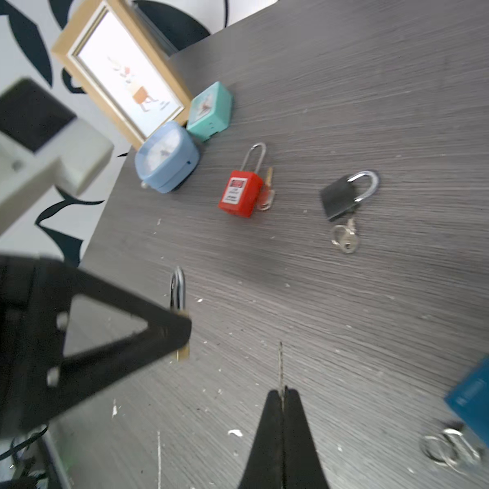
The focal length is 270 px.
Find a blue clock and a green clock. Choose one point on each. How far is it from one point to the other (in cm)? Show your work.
Blue clock: pixel (167, 159), depth ≈ 39.0 cm
Green clock: pixel (210, 108), depth ≈ 39.4 cm
Offset in the image plane ≈ 9.2 cm
Depth offset = 39.4 - 39.0 = 0.4 cm
Distance = sqrt(offset in the image plane^2 + depth offset^2) = sqrt(9.2^2 + 0.4^2) = 9.2 cm
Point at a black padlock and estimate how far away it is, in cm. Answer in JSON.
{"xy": [344, 194], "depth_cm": 24.0}
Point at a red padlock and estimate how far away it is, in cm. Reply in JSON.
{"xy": [242, 192], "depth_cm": 30.5}
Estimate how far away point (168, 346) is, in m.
0.154
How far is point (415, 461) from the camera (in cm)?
16.4
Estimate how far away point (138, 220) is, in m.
0.473
